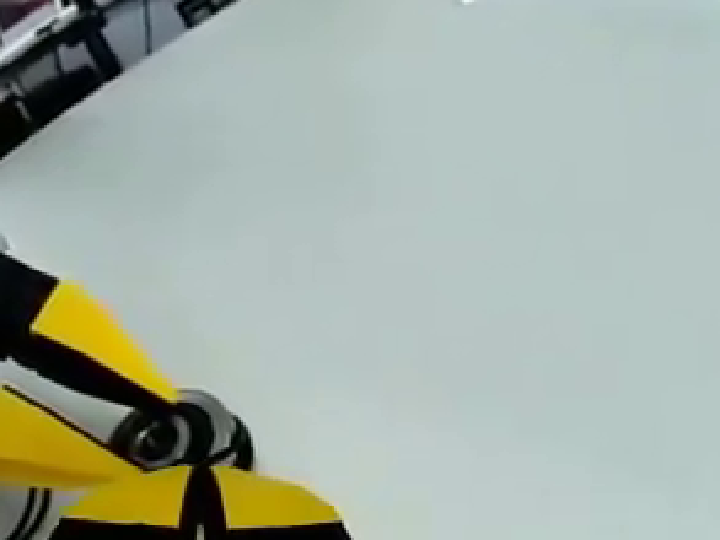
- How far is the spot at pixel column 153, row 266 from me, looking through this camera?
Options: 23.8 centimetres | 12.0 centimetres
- 23.8 centimetres
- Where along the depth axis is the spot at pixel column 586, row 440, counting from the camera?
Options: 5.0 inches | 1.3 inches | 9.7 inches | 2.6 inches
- 5.0 inches
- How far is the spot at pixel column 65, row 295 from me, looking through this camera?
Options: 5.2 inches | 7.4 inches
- 5.2 inches
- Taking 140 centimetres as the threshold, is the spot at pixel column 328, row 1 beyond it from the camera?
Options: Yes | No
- No
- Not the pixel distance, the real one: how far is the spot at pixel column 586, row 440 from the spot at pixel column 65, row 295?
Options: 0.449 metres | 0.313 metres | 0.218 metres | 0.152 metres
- 0.152 metres
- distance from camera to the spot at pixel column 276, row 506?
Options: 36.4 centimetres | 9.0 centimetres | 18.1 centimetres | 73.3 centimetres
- 9.0 centimetres
